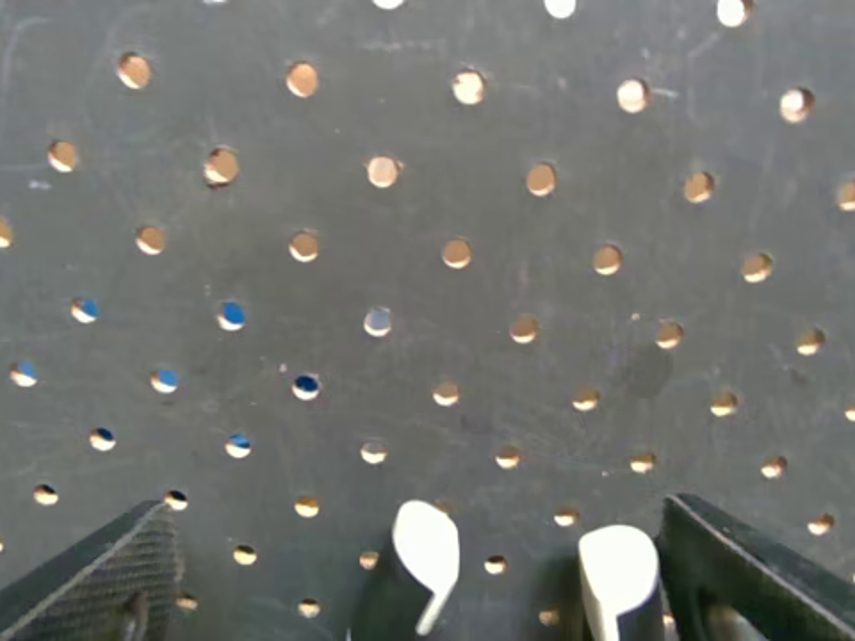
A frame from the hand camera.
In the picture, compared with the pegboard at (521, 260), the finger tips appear lower.
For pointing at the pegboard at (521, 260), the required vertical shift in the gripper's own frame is up.
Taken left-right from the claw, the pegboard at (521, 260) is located 18 mm to the right.
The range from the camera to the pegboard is 99 mm.
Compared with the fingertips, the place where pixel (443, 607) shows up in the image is lower.
